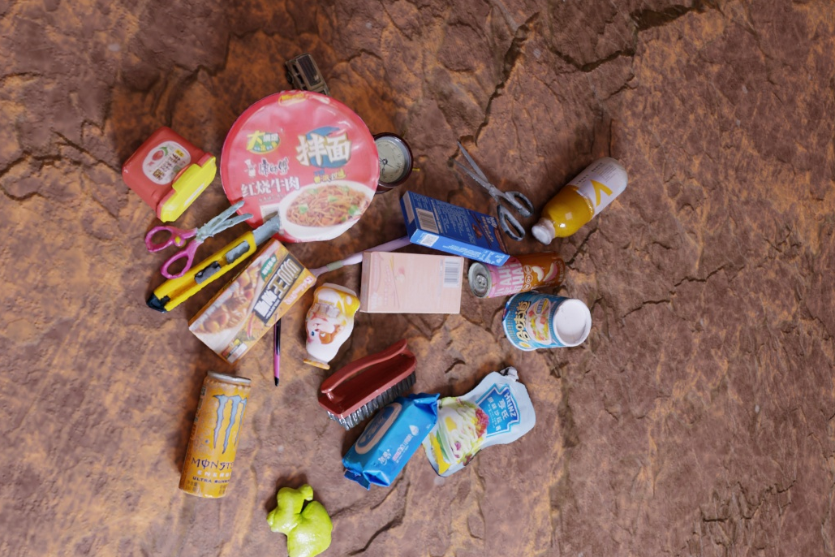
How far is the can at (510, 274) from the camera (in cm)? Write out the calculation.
Opposite edges: (468, 283), (564, 267)
Physical size ~ 14.8 cm
Apparent size = sqrt((564 - 468)**2 + (283 - 267)**2) = 97 px
Focal length ~ 740 px
Distance from the camera = focal length * physical size / apparent size = 740 * 14.8 / 97 = 112.9 cm
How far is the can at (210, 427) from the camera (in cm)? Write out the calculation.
Opposite edges: (228, 374), (200, 496)
Physical size ~ 15.3 cm
Apparent size = sqrt((228 - 200)**2 + (496 - 374)**2) = 125 px
Distance from the camera = focal length * physical size / apparent size = 740 * 15.3 / 125 = 90.6 cm
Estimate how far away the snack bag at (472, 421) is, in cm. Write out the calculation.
Opposite edges: (423, 447), (528, 392)
Physical size ~ 17.5 cm
Apparent size = sqrt((528 - 423)**2 + (447 - 392)**2) = 119 px
Distance from the camera = focal length * physical size / apparent size = 740 * 17.5 / 119 = 108.8 cm
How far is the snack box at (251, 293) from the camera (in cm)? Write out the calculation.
Opposite edges: (208, 347), (296, 258)
Physical size ~ 15.7 cm
Apparent size = sqrt((296 - 208)**2 + (347 - 258)**2) = 125 px
Distance from the camera = focal length * physical size / apparent size = 740 * 15.7 / 125 = 92.9 cm
